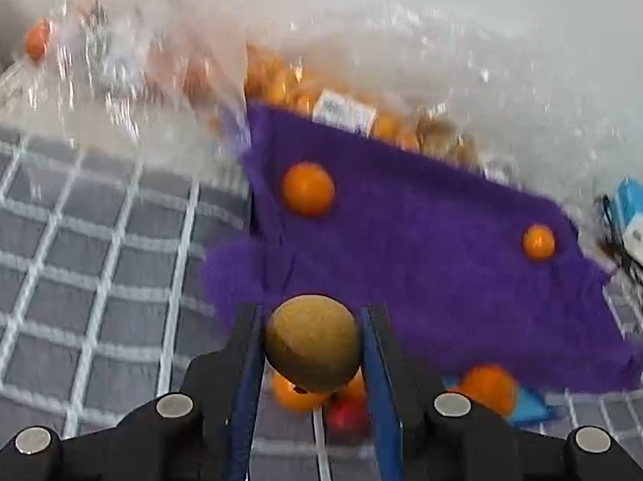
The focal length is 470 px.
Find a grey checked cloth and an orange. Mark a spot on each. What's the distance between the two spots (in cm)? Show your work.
Grey checked cloth: at (18, 282), depth ≈ 22.0 cm
Orange: at (307, 188), depth ≈ 33.5 cm
Difference in the image plane ≈ 16.7 cm
Depth difference = 33.5 − 22.0 = 11.5 cm
Distance = √(difference in the image plane² + depth difference²) = √(16.7² + 11.5²) = 20.3 cm
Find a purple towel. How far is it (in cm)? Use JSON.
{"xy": [422, 237], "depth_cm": 38.1}
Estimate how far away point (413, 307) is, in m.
0.316
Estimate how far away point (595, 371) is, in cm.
30.1
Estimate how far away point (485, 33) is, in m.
0.461
